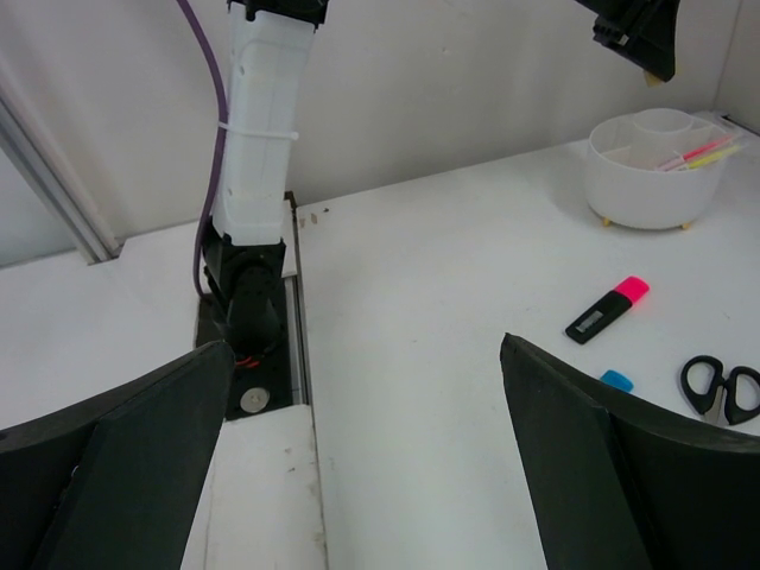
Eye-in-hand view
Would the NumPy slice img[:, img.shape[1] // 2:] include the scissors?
Yes.

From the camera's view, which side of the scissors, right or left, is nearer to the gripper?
Left.

